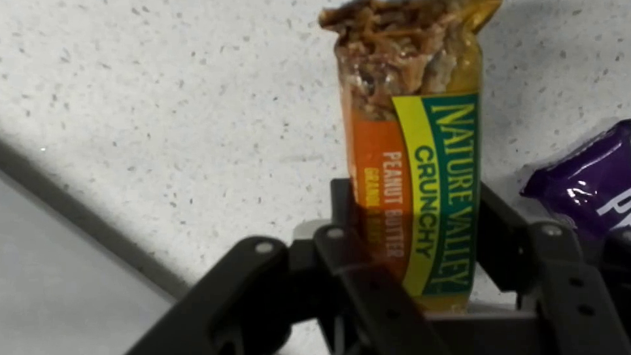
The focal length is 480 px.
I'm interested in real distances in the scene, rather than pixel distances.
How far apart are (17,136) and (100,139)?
1.35 inches

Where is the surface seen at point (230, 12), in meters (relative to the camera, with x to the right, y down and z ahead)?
(-0.032, -0.061, 0.175)

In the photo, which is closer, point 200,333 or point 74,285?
point 200,333

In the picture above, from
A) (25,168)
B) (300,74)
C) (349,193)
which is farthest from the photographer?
(25,168)

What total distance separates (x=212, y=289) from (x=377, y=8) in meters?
0.080

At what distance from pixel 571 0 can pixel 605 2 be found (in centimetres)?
1.3

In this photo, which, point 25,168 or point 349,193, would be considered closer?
point 349,193

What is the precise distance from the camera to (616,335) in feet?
0.263

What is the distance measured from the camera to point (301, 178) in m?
0.206

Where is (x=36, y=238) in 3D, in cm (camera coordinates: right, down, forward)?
(-12.6, 2.7, 21.9)

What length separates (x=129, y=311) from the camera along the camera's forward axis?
9.35 inches

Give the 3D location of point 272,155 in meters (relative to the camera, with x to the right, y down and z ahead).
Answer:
(-0.018, -0.009, 0.201)

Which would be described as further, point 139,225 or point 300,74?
point 139,225

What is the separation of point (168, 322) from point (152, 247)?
0.138m

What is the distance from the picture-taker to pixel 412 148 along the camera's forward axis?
0.430 ft

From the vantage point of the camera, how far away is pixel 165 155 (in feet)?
0.663

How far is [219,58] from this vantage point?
0.183m

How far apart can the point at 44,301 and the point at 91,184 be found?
0.234ft

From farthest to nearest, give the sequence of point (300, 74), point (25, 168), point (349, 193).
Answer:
point (25, 168) → point (300, 74) → point (349, 193)

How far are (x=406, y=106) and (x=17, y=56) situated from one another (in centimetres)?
15.3

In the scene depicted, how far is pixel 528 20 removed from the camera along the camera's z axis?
0.572 feet

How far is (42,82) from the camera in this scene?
18.8cm

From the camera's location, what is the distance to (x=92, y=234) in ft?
0.723
